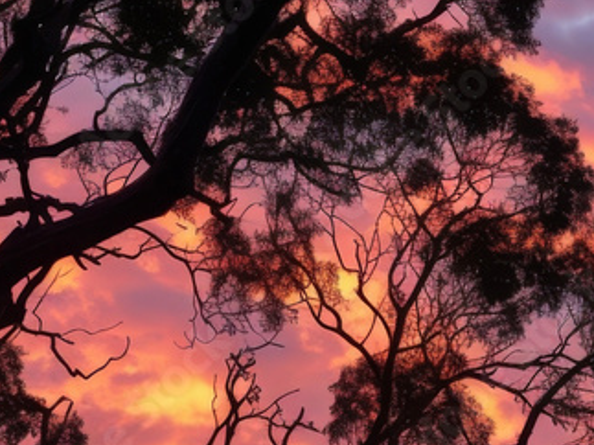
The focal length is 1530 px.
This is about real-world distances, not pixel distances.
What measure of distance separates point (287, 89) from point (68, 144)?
8.04ft

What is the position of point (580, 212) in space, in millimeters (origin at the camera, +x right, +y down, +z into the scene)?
(2851, -98, 15453)

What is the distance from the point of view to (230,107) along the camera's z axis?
1488 cm

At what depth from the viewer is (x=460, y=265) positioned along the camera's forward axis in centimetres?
1499

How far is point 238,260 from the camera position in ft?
52.0

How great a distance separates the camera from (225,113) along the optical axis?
15.0 metres

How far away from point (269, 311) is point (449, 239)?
6.64 ft

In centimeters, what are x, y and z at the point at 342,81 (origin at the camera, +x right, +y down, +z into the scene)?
(45, -136, 1499)

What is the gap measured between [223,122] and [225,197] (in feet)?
2.57

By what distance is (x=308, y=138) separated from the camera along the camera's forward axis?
49.3ft

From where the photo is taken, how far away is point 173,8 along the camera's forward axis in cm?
1460

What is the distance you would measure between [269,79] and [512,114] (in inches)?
96.8

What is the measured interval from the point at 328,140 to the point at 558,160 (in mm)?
2342

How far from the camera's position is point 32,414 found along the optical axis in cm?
1629

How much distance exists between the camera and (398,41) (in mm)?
14922

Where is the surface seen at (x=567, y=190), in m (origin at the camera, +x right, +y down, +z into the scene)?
(2.70, -0.32, 15.33)

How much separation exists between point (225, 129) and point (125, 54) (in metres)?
1.23

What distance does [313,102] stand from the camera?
48.8 ft
